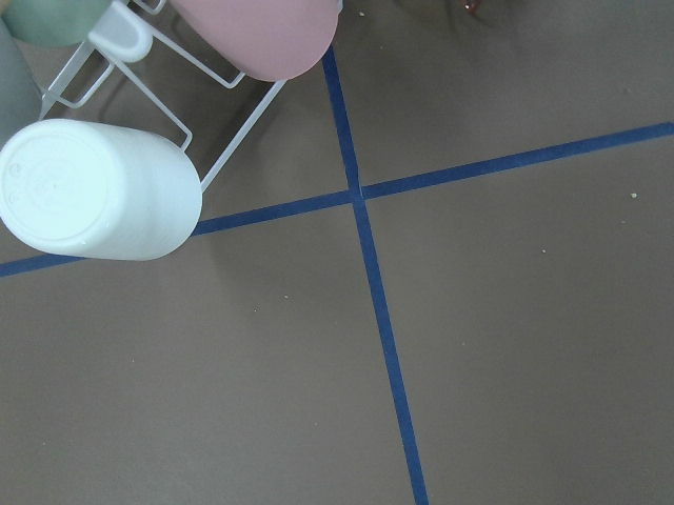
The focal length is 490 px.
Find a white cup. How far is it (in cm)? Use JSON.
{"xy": [92, 189], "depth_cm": 20.3}
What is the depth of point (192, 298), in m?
0.37
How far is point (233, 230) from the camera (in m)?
0.36
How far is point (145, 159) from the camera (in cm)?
22.9
